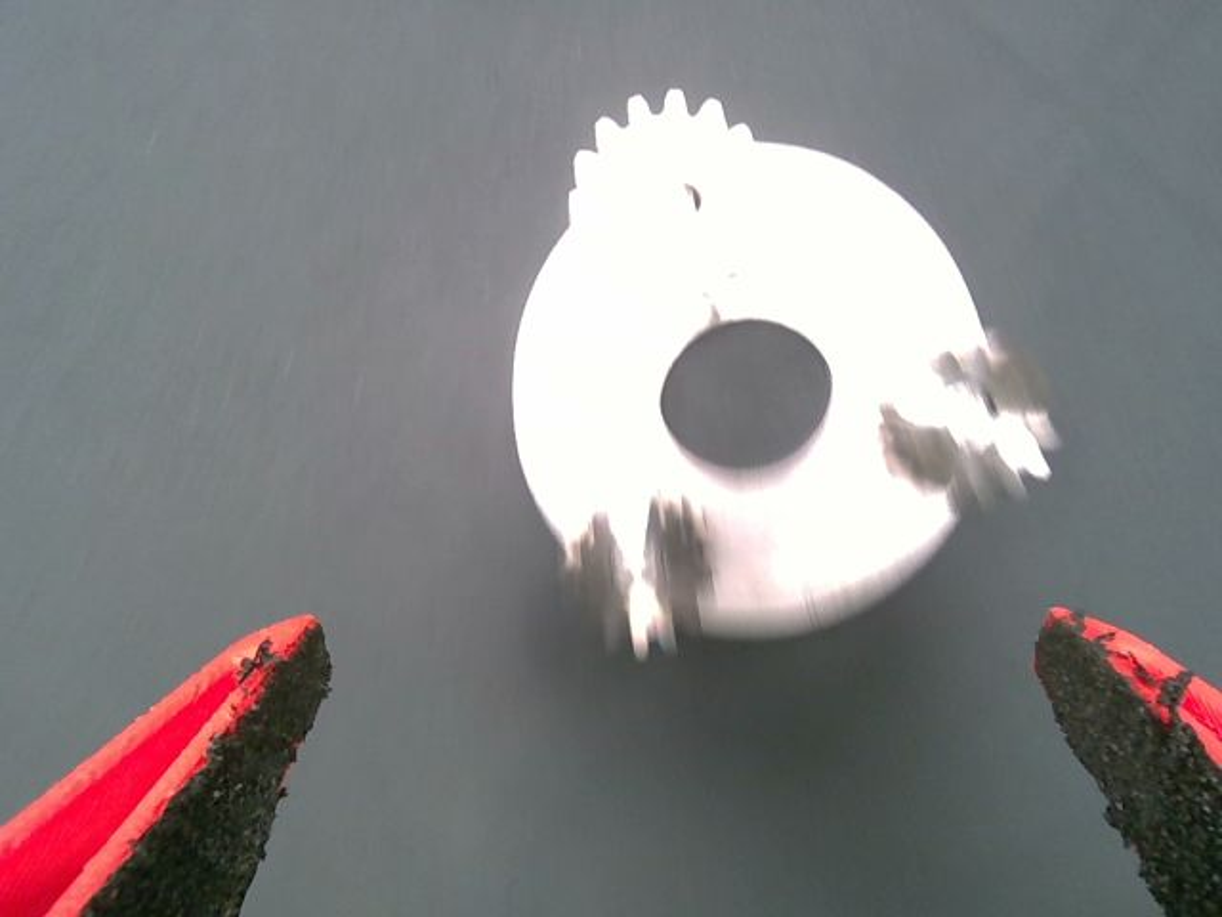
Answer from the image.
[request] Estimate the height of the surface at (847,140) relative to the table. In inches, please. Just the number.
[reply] 0.7
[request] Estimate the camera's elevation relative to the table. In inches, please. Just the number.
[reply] 8.7
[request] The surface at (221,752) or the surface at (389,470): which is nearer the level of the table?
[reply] surface at (389,470)
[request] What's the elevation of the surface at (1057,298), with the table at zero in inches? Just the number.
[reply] 0.6
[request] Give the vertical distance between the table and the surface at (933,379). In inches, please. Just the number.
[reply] 0.7
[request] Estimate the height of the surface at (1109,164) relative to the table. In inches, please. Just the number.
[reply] 0.9
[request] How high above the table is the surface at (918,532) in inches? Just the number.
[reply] 0.6
